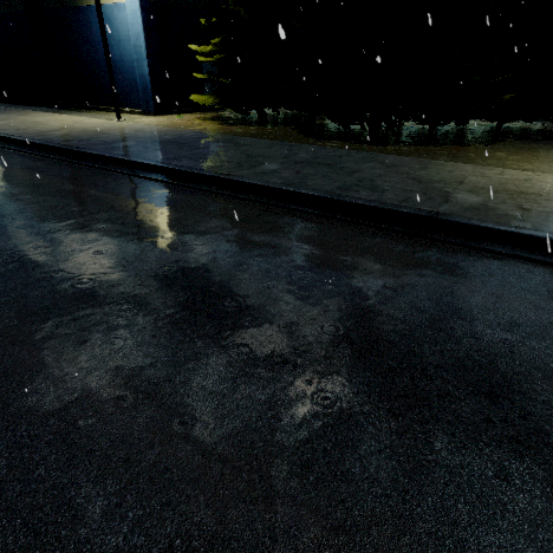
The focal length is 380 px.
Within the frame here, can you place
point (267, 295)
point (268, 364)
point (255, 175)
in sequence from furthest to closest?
point (255, 175) → point (267, 295) → point (268, 364)

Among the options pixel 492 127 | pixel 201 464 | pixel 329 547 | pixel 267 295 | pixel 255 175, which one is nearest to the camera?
pixel 329 547

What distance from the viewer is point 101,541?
7.21ft

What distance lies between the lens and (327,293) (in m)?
4.76

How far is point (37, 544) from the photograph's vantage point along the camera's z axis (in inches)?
86.2

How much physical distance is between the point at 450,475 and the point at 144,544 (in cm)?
203

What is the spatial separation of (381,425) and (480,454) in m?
0.73

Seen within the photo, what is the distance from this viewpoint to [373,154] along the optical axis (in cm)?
1179

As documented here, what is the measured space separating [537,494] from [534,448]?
0.41m

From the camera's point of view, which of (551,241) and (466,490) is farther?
(551,241)

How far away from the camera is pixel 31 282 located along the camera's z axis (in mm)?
4961

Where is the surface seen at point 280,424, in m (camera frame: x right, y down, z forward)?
(0.04, 1.18, 2.95)

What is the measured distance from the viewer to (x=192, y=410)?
3.08 metres

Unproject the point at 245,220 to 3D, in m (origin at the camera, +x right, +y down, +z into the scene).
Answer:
(-0.57, -1.04, 7.14)

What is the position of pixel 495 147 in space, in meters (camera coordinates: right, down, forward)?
(8.36, -4.91, 14.34)

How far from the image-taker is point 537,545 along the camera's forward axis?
2147mm

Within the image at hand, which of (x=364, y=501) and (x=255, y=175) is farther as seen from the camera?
(x=255, y=175)

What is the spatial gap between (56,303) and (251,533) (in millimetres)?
3577

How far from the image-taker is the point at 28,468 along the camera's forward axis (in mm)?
2625

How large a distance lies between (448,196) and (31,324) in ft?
24.5

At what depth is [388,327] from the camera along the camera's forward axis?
4110 mm

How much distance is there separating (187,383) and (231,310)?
4.02ft
